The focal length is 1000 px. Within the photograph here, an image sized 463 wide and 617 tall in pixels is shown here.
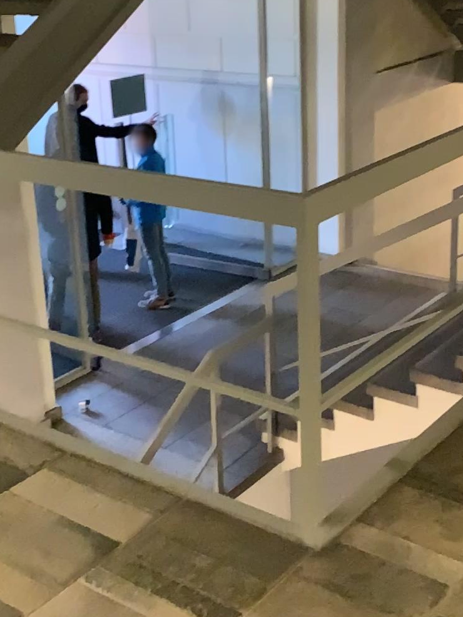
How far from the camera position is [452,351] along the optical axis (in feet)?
10.4

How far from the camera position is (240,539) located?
2.60 m

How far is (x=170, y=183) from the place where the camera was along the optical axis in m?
2.59

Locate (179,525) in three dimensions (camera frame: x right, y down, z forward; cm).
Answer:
(-14, 57, 266)

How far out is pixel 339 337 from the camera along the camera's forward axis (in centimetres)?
279

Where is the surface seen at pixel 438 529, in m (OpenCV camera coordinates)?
(0.52, 0.56, 2.59)

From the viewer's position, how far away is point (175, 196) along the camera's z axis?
8.36 feet

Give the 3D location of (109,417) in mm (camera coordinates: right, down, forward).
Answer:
(-392, 348, 3226)

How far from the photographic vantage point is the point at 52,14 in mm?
4320

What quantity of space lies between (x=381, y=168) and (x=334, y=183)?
0.21m

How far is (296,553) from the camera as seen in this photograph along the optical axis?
8.29ft

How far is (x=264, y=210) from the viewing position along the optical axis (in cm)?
240

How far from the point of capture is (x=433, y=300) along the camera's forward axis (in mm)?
3028
